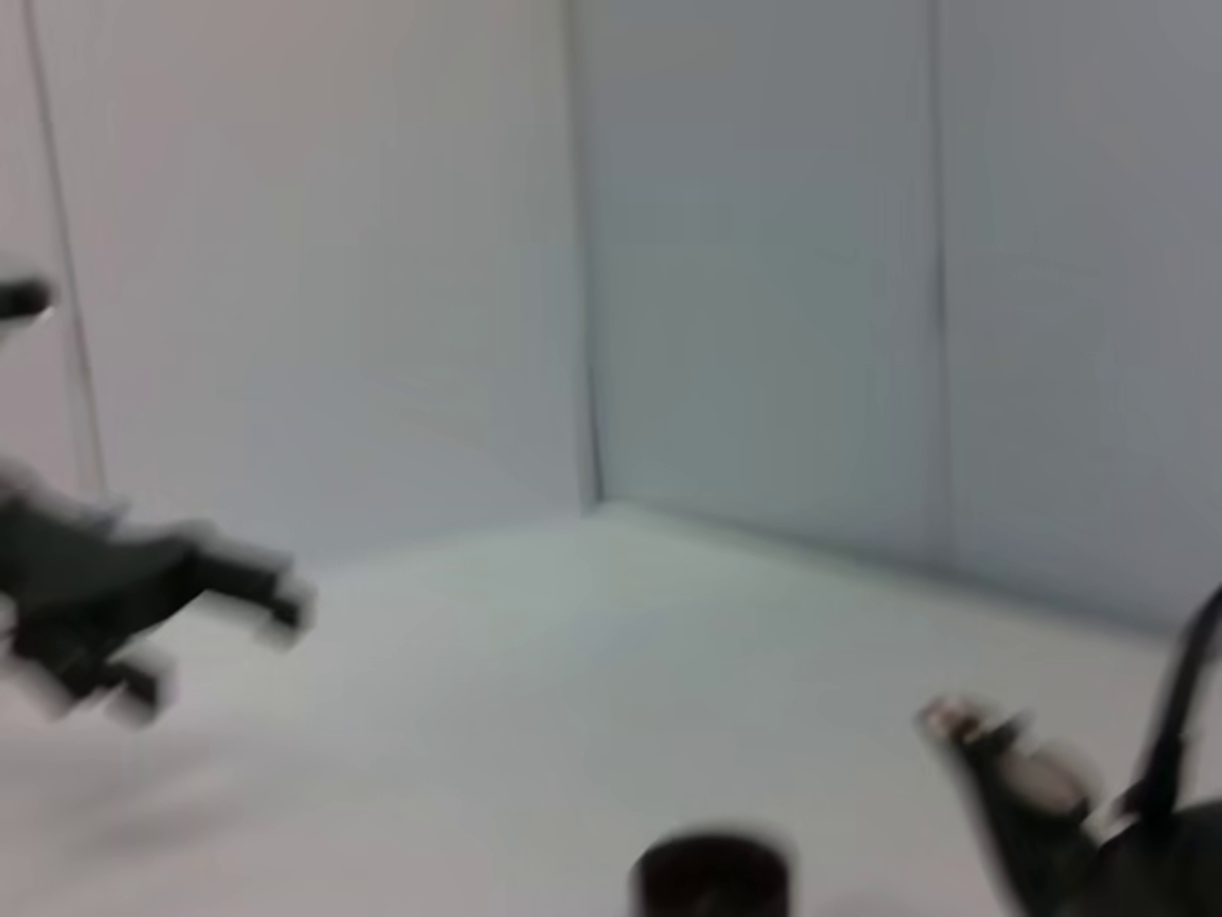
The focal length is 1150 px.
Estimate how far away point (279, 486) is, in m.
0.875
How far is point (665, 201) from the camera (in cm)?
90.0
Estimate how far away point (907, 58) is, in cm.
69.6
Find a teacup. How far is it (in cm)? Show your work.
Position in the image: (711, 875)
Opposite edges: (632, 872), (791, 872)
Size in the image = 791 - 632 = 159 px
True size ~ 4.9 cm
Distance from the camera = focal length * true size / size in the image = 1150 * 4.9 / 159 = 35.4 cm
